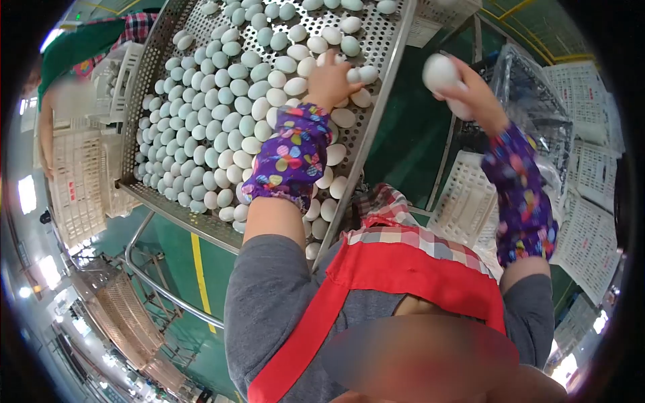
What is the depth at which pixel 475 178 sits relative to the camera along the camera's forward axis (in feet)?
1.459

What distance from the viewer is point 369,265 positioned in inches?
8.77

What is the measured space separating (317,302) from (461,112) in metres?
0.309

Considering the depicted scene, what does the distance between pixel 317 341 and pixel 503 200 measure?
325 millimetres

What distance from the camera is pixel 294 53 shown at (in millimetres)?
412

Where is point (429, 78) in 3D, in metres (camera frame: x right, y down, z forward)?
(0.154, -0.174, 0.212)

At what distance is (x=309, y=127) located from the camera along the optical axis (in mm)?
319

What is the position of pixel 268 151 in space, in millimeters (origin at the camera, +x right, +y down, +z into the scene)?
(-78, -86, 319)

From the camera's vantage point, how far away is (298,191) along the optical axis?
1.071ft

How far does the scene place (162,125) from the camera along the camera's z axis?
0.505 metres

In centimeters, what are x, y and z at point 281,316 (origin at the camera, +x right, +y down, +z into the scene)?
(-3.0, 9.3, 15.4)

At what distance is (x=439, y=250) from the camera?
242 mm

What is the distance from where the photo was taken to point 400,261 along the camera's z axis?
224mm

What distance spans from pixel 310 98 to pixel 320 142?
96 millimetres

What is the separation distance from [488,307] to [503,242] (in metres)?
0.150

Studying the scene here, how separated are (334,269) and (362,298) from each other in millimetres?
43

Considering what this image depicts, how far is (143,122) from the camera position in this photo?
0.507 meters

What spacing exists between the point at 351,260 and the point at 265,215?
0.409 feet
